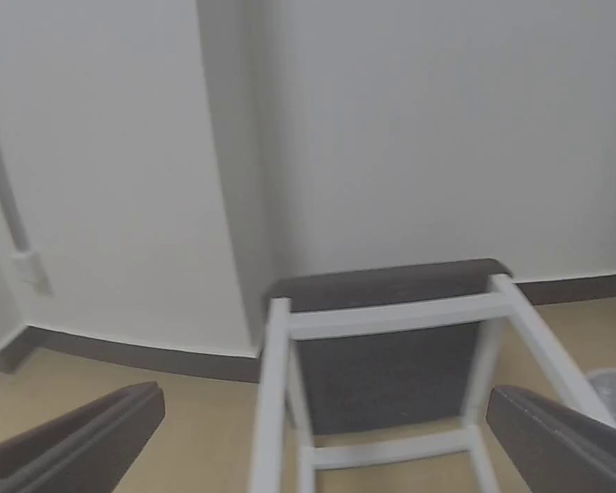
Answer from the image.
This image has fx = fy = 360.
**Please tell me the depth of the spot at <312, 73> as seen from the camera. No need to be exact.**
That's 79 centimeters.

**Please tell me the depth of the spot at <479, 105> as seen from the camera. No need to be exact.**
That's 77 centimeters.

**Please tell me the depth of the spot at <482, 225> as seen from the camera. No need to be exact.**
That's 91 centimeters.

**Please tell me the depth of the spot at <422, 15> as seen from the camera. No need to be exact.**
That's 69 centimeters.

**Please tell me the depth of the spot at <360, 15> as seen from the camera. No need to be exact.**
That's 72 centimeters.

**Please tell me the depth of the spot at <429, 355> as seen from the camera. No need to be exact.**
That's 58 centimeters.

